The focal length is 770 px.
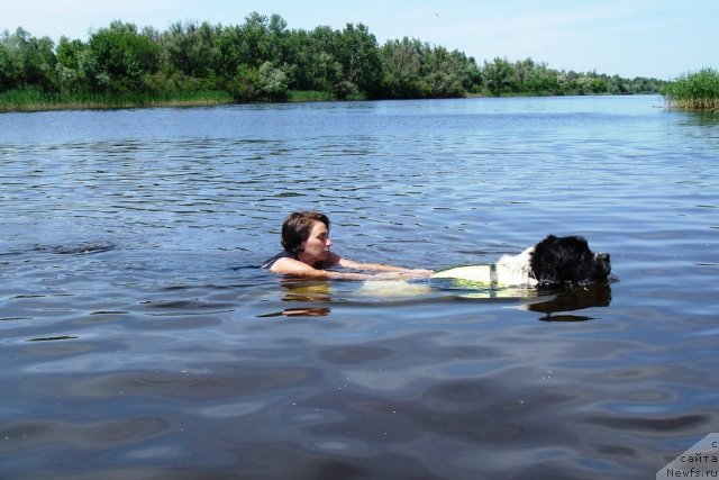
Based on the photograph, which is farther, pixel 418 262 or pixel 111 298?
pixel 418 262

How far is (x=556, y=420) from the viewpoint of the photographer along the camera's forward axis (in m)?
3.83

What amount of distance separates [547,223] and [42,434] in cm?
762

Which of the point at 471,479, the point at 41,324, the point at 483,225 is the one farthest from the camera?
the point at 483,225

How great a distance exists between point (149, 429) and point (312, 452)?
34.1 inches

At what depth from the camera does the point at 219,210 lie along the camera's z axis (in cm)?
1199

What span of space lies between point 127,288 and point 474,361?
3.56 m

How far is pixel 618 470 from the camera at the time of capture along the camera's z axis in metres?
3.29

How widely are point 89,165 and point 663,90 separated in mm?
32759

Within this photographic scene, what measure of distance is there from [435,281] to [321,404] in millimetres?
2920

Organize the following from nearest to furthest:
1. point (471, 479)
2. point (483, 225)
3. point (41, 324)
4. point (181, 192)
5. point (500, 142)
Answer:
point (471, 479)
point (41, 324)
point (483, 225)
point (181, 192)
point (500, 142)

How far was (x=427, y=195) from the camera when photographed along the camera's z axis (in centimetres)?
1330

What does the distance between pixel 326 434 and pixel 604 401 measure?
1499mm

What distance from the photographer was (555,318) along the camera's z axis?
579 cm

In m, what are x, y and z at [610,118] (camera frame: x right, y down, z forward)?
(13.53, -6.54, 41.31)

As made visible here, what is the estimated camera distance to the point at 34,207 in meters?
12.4

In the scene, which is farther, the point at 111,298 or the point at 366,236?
the point at 366,236

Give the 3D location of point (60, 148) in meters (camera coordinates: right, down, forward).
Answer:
(-9.77, -2.97, 25.00)

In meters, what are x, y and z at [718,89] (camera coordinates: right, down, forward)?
(17.43, -7.31, 37.22)

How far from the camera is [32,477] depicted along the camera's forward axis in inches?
131

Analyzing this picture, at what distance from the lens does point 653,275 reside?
7.11m

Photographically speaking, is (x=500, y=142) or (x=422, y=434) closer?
(x=422, y=434)

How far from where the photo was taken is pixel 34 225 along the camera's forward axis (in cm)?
1058
